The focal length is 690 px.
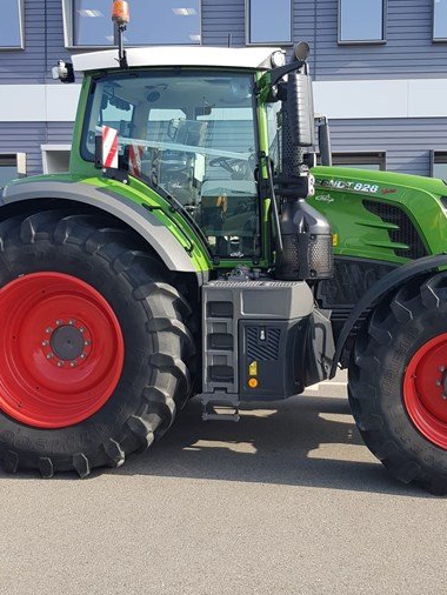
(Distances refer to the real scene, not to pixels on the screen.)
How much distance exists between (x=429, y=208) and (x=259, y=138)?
1.16 m

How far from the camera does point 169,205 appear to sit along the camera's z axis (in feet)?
14.4

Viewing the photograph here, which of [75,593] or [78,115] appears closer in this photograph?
[75,593]

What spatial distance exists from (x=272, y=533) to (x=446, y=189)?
2375 millimetres

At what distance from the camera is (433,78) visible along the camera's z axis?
37.5ft

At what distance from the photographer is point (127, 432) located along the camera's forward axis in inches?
158

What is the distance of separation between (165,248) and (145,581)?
182cm

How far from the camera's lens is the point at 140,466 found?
4281 millimetres

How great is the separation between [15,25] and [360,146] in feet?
21.4

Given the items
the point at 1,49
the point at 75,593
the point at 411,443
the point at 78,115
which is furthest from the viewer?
the point at 1,49

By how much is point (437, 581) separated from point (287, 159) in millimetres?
2369

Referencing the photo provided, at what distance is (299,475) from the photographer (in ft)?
13.4

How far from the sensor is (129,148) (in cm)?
449

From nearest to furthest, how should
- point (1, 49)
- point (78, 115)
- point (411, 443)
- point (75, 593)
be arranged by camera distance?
point (75, 593) < point (411, 443) < point (78, 115) < point (1, 49)

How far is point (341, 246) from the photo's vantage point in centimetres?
454

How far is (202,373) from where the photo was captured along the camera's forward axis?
4.06m

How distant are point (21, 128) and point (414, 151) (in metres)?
6.85

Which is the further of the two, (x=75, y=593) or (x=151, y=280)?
(x=151, y=280)

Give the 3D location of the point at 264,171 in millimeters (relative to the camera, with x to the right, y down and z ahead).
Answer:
(256, -798, 4329)

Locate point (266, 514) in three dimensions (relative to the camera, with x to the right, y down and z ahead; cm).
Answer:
(22, 109, 353)

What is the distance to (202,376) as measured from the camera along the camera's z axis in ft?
13.3

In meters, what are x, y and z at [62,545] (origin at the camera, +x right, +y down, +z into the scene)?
(-0.72, 1.12, 3.26)

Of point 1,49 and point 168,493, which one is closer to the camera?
point 168,493
